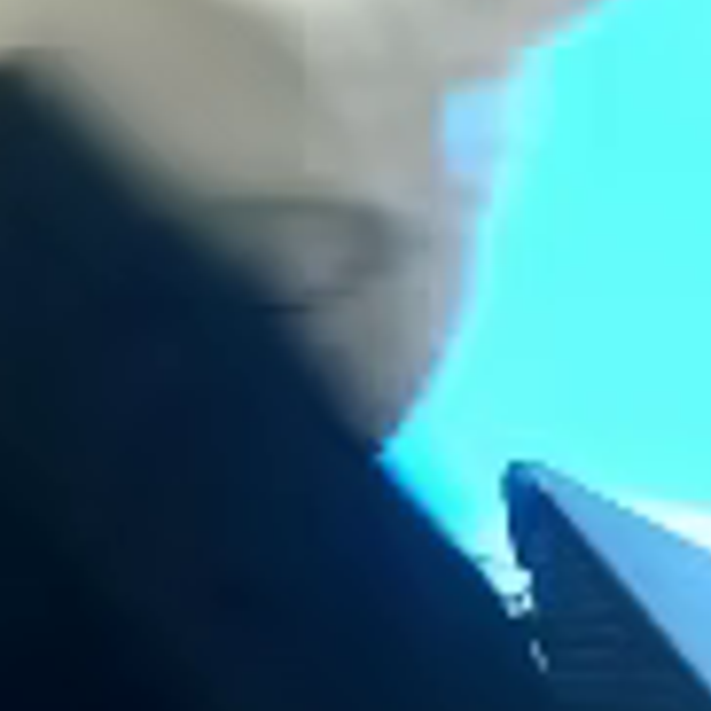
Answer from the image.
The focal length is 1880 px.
how far apart the point at [597, 82] and the point at [464, 378]
Give it in cm.
Answer:
8.9
How far off is the point at [589, 136] from the point at [519, 402]? Give it in cm.
Answer:
7.4
I'd like the distance from the camera to the point at [621, 308]. Give it in cm.
Answer:
44.6
how about the point at [589, 136], is it farther than 70 cm from the camera
Reply YES or NO.
Answer:
NO.
Give me the depth of the point at [597, 82]. Give it in cm.
Answer:
46.9
How far is the point at [621, 308] to the point at [621, 167]? Give it in cm.
Answer:
3.7
How far back from the lens is the point at [519, 402]? Give it in cm.
Answer:
43.1
